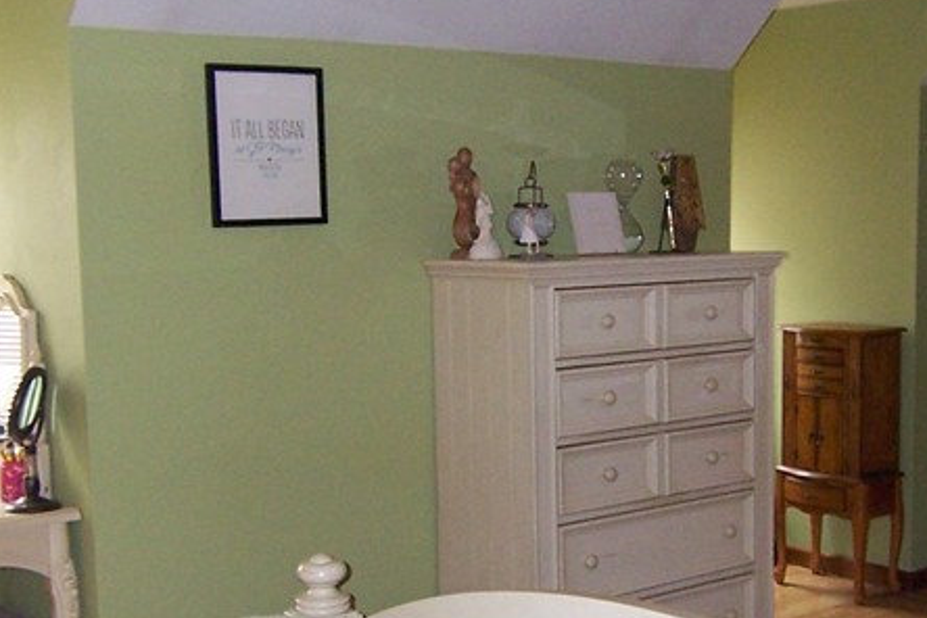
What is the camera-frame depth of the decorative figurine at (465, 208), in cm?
394.4
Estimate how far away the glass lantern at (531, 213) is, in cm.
405.0
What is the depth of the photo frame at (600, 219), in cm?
420.1
